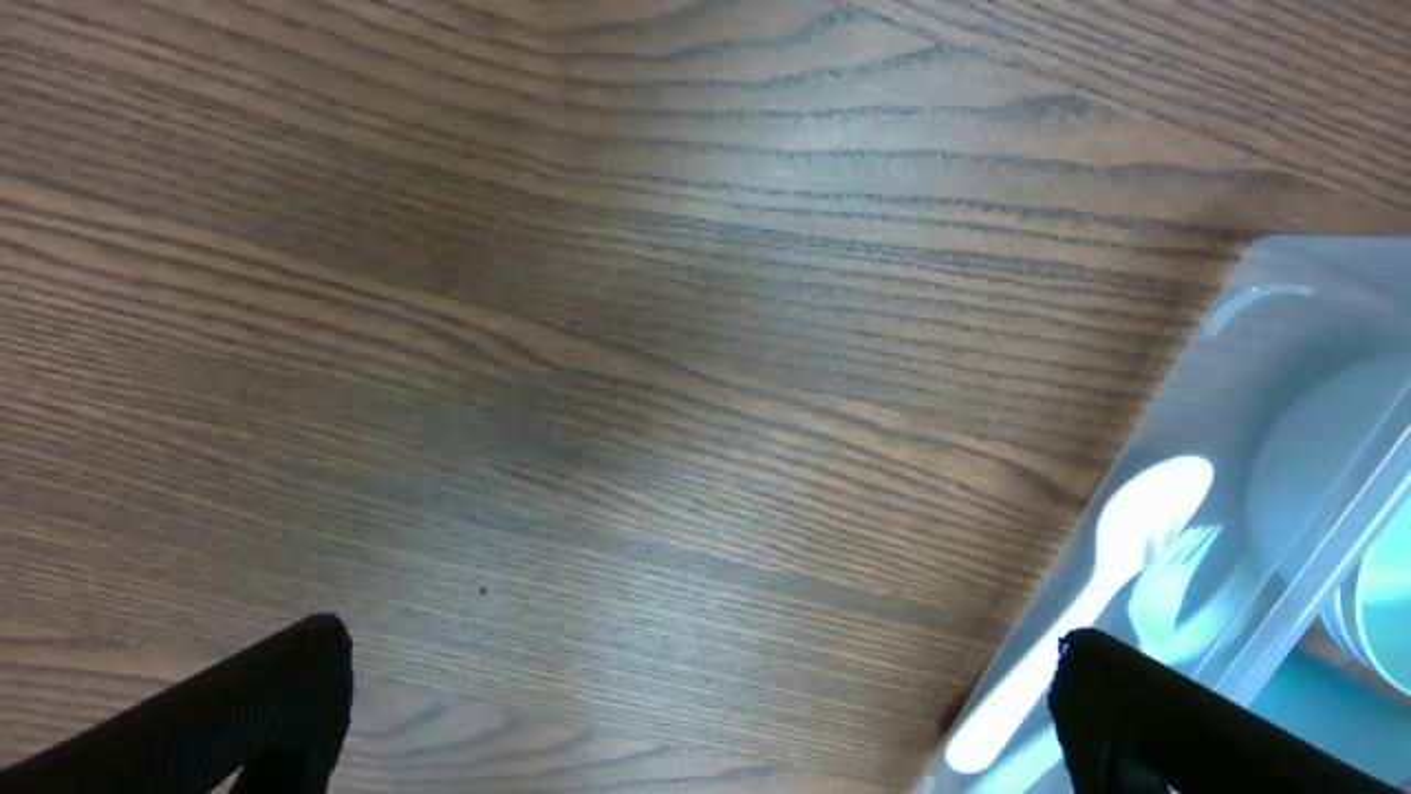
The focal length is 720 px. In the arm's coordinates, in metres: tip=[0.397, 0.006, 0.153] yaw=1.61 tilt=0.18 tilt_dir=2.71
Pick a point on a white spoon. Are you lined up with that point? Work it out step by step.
White spoon: at (1149, 510)
Going straight down, the gripper lands at: (668, 363)
Gap right in the picture ≈ 0.181 m
Gap up in the picture ≈ -0.057 m
Picture right, in the arm's axes = (cos(yaw), sin(yaw)) = (cos(1.61), sin(1.61)) = (-0.039, 0.999)
Picture up, in the arm's axes = (-sin(yaw), cos(yaw)) = (-0.999, -0.039)
Move = gap right × picture right + gap up × picture up = 0.181 × (-0.039, 0.999) + (-0.057) × (-0.999, -0.039) = (0.050, 0.183) m
Goal = tip + move = (0.397, 0.006) + (0.050, 0.183) = (0.447, 0.189) m
Distance to move = √(0.050² + 0.183²) = 0.190 m
Lined up (within 0.02 m)? 0.190 ≥ 0.02, so no
